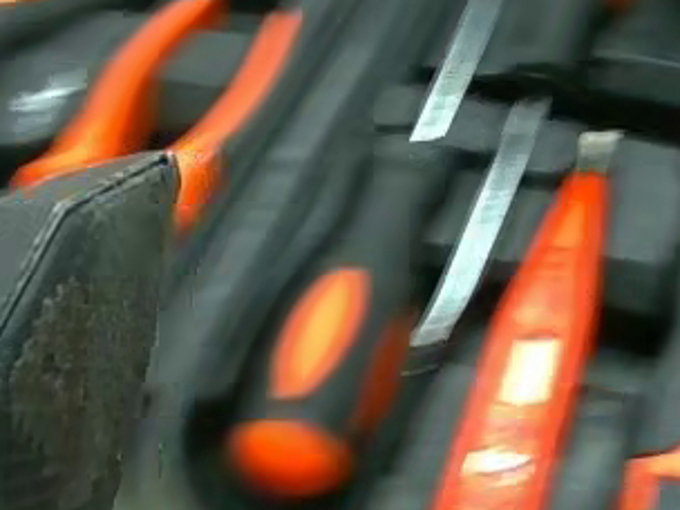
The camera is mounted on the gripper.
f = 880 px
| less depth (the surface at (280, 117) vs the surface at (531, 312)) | surface at (531, 312) |
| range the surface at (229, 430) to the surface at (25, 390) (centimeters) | 11.6 |
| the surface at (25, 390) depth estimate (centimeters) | 6.6 |
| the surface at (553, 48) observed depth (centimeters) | 23.7 |
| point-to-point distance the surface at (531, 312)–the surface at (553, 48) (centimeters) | 8.5 |
